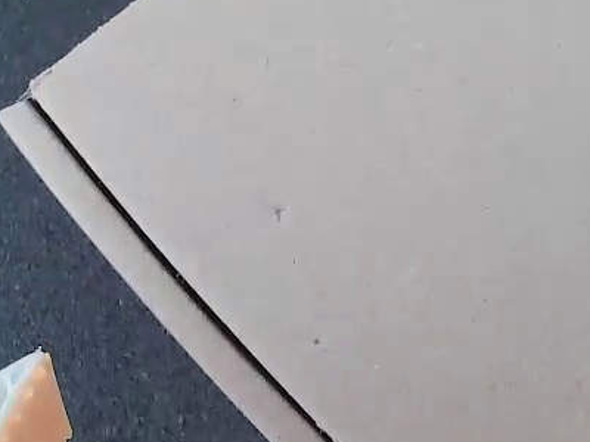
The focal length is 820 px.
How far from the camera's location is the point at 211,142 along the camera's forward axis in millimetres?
127

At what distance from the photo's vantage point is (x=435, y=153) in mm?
128

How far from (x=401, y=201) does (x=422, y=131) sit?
0.47 inches

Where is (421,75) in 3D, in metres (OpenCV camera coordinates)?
(0.020, -0.024, 0.130)

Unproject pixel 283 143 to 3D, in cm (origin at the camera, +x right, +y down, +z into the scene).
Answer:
(-0.2, -1.2, 12.7)

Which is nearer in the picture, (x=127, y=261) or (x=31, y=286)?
(x=127, y=261)

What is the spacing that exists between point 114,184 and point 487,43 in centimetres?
6.6

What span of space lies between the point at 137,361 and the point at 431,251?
10.6cm

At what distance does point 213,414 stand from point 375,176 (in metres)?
0.10

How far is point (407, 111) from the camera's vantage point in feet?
0.42

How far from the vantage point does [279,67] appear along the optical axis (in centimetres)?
13.0

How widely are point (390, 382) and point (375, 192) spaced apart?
0.096 ft

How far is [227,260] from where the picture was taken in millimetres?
123

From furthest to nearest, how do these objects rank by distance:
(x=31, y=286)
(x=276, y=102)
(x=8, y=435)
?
(x=31, y=286)
(x=276, y=102)
(x=8, y=435)

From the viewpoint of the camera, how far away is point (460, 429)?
12.0 cm

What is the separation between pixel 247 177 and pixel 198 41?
25 mm

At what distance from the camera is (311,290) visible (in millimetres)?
123

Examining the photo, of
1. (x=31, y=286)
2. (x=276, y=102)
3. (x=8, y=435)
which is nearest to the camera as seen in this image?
(x=8, y=435)

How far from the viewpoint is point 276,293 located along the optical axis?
0.401ft

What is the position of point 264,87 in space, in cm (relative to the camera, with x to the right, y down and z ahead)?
(-0.5, -2.1, 12.9)

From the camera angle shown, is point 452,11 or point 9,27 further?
point 9,27

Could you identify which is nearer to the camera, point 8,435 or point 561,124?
point 8,435

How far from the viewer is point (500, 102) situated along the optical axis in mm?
130
